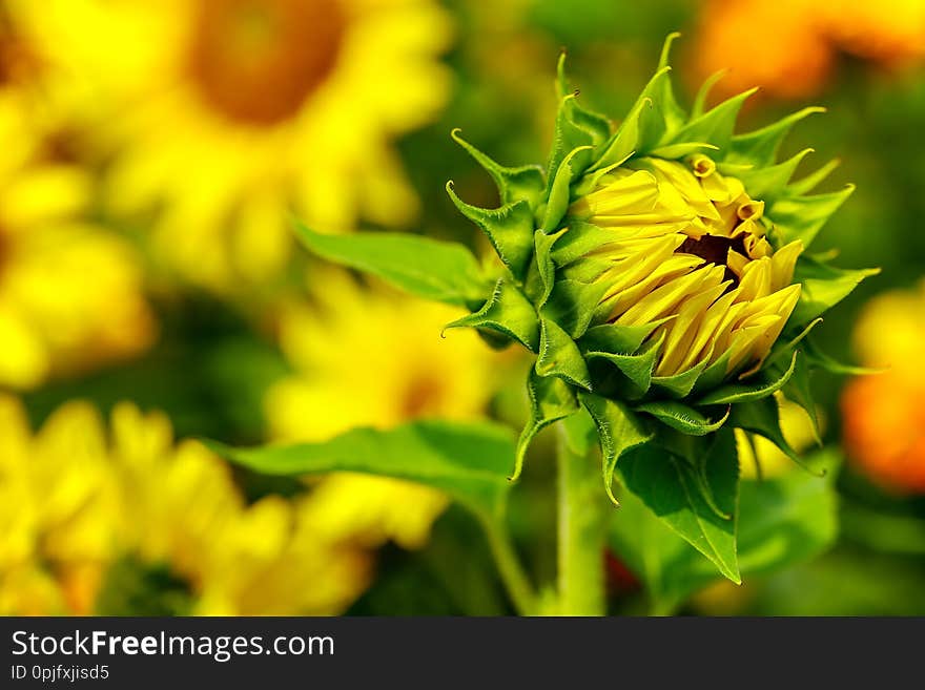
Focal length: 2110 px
* **the green leaf seen at (403,458) camera depth:** 0.411m
* **lens-to-green stem seen at (580,522) distance:** 0.399m
* **more distant of pixel (866,413) / pixel (768,209):** pixel (866,413)
* **Euclidean the green stem seen at (580,522)–the green leaf seen at (403,458):** 0.038m
* **direct distance pixel (866,413)–pixel (592,158):** 0.217m
* **pixel (535,229) depth value:** 0.371m
